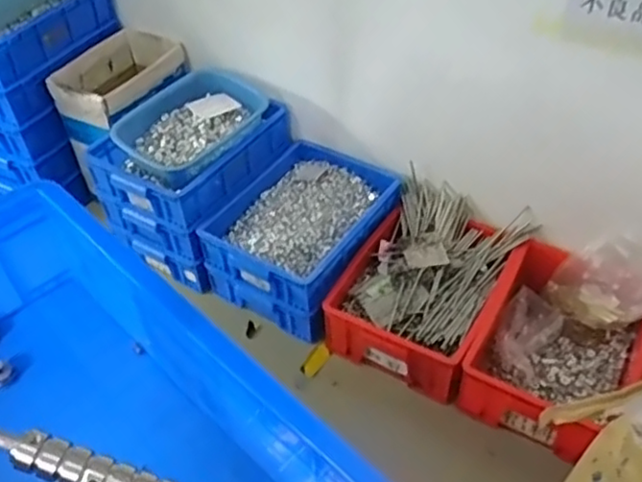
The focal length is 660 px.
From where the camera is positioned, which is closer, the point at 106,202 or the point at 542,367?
the point at 542,367

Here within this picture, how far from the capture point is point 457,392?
52.95 inches

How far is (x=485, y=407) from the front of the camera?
1318 millimetres

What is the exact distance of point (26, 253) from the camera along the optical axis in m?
0.578

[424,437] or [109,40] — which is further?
[109,40]

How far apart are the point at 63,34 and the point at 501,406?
55.30 inches

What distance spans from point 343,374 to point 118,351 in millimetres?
921

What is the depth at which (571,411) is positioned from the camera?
0.679 m

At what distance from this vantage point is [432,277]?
1464 mm

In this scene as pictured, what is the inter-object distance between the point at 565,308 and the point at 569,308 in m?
0.012

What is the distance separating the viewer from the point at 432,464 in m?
1.330

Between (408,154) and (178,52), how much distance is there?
70.7 cm

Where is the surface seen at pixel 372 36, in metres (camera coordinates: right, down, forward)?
(0.128, -0.507, 1.637)

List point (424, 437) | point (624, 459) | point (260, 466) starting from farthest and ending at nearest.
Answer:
point (424, 437)
point (624, 459)
point (260, 466)

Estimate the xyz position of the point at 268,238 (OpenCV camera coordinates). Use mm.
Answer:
(-119, -5, 1497)

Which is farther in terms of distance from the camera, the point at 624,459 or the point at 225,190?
the point at 225,190

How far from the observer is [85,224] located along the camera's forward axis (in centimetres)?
51.2

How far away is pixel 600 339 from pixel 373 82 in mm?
875

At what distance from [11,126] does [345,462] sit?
156.4 centimetres

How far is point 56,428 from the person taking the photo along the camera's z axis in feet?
1.635

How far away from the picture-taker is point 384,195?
1676 millimetres

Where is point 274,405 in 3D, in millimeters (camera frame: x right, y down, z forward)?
(-27, 97, 389)

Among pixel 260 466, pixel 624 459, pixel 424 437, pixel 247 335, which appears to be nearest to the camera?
pixel 260 466
